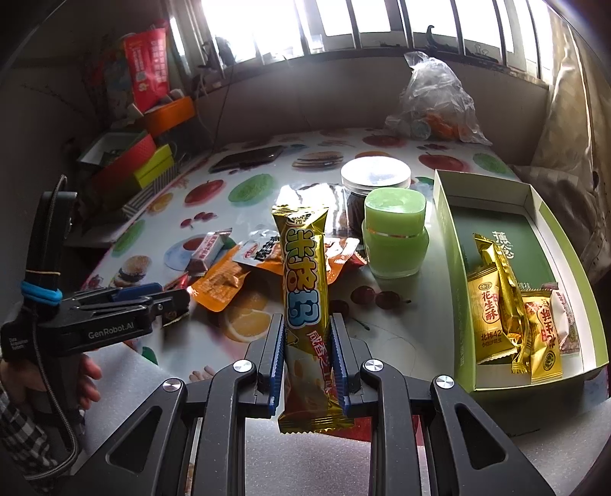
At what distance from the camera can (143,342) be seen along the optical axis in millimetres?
193

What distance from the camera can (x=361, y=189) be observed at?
0.200 meters

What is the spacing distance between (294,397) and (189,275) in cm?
19.2

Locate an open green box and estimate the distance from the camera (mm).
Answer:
(446, 236), 193 mm

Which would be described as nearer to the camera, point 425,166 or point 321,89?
point 425,166

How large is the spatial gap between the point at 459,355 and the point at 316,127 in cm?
64.0

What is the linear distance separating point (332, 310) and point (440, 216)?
156 mm

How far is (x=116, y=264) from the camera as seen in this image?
1.022 feet

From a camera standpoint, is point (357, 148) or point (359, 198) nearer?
point (359, 198)

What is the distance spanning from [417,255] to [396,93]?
1.754 ft

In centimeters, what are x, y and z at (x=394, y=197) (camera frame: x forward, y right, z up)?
(16.6, 6.9, 4.8)

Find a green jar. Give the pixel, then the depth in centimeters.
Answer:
(393,236), 15.9 centimeters

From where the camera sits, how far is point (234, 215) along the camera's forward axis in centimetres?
31.9

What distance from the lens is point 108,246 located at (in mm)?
413

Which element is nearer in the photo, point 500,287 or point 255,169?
point 500,287

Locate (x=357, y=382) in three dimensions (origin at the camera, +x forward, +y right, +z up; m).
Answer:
(0.073, 0.019, -0.043)

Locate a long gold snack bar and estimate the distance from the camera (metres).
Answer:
(306, 268), 0.118 metres

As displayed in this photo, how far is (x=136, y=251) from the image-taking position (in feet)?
1.050

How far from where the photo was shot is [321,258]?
0.408 feet

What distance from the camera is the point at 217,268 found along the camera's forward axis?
23.7 centimetres
